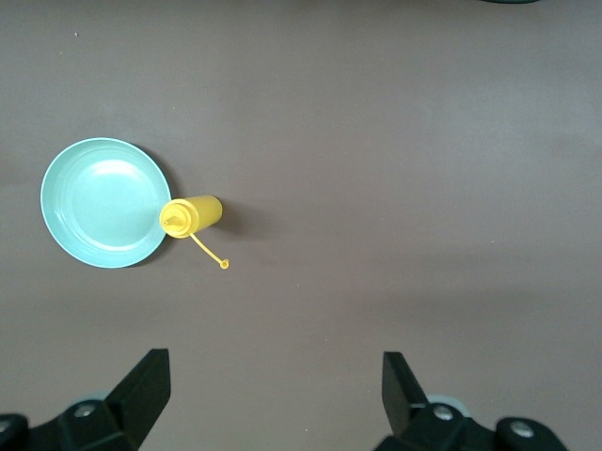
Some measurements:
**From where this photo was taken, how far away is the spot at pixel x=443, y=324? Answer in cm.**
59.9 cm

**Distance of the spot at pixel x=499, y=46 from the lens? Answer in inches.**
21.3 in

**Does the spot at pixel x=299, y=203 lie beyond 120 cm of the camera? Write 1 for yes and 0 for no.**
0

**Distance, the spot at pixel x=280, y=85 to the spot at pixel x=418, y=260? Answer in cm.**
34.7 cm

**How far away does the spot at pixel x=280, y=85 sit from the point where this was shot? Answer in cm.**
54.8 cm

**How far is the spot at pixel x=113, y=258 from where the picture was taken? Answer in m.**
0.569 m

